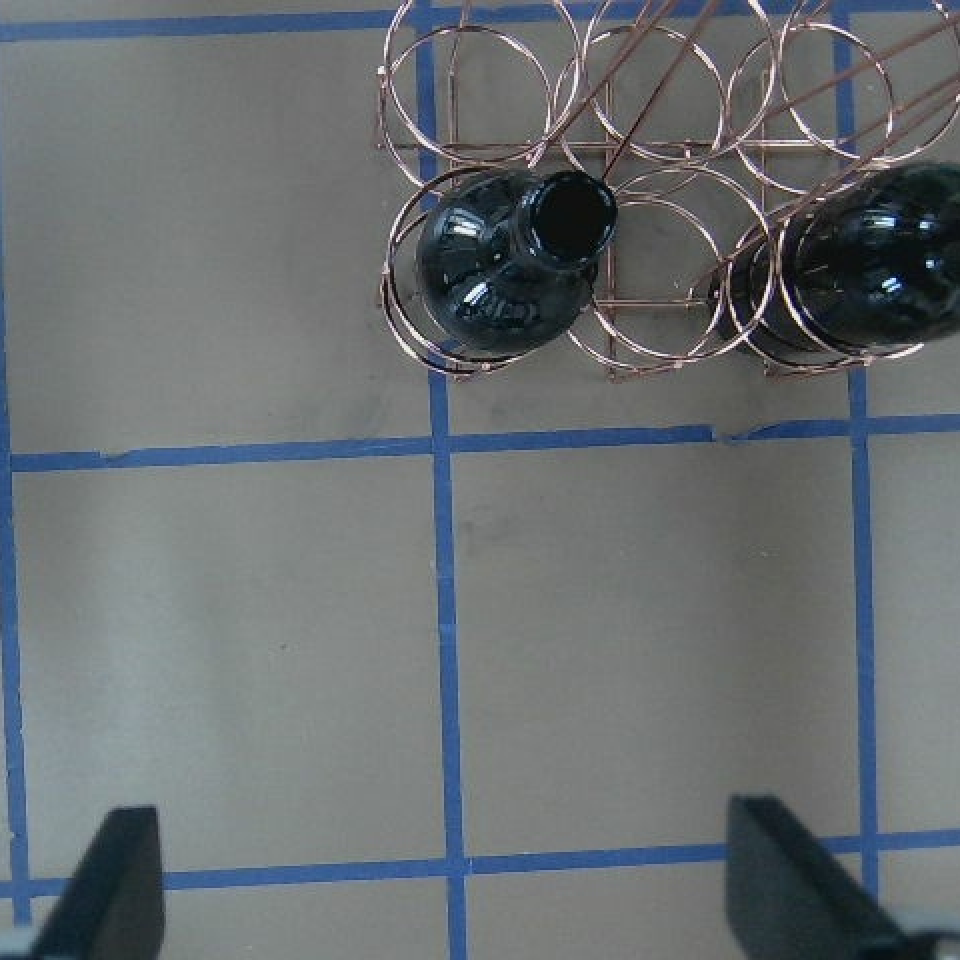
* **the bottle near (505, 275) distance from fingertips:** 0.22 metres.
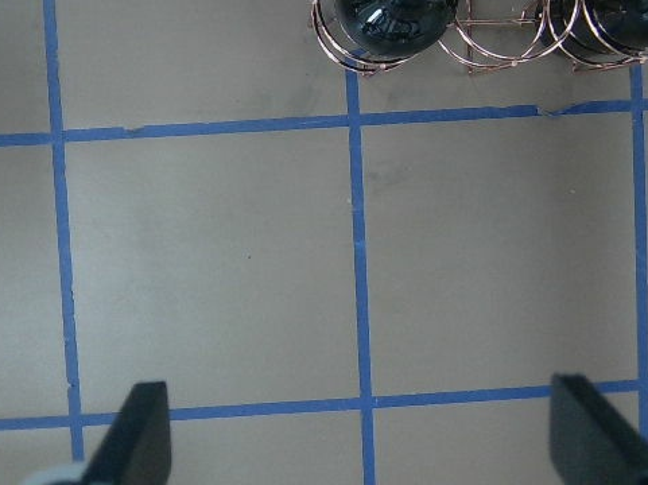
* **the bottle near (388, 14) distance from fingertips:** 0.23 metres.
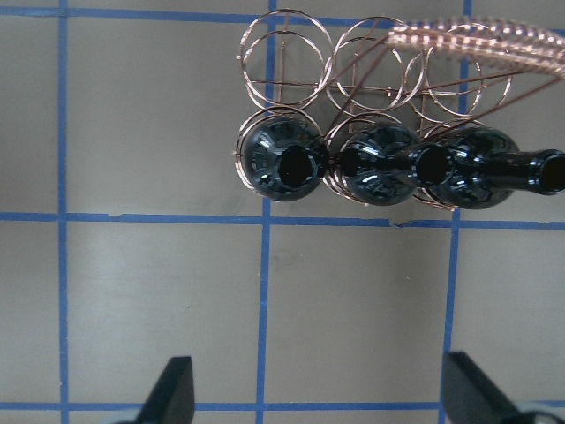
* **the bottle near (493, 168) distance from fingertips:** 0.23 metres.
